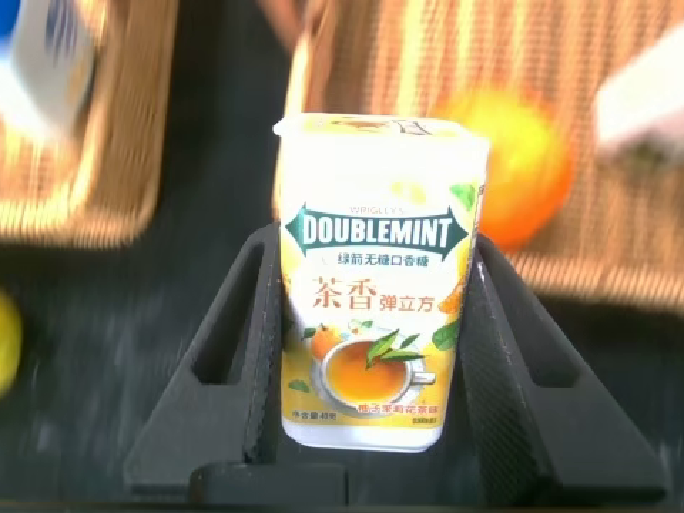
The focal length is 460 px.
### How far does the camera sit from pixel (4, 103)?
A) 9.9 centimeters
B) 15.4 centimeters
B) 15.4 centimeters

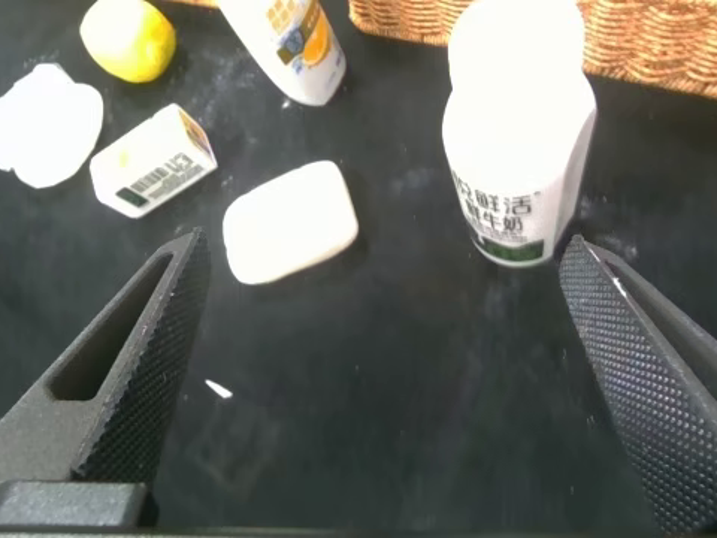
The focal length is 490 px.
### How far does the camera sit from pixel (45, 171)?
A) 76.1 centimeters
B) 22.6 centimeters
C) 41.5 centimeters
C) 41.5 centimeters

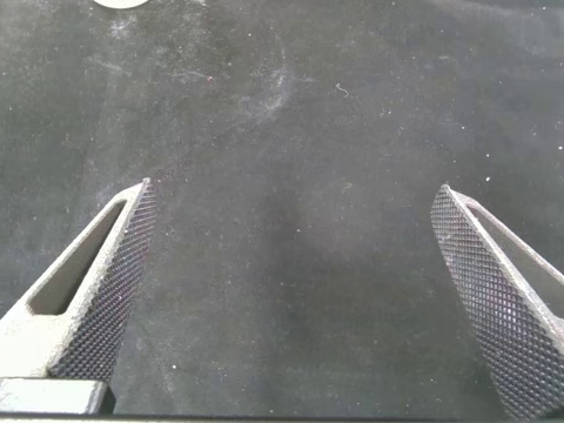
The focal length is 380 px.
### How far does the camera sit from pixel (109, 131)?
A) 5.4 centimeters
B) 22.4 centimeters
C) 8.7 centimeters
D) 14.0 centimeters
B) 22.4 centimeters

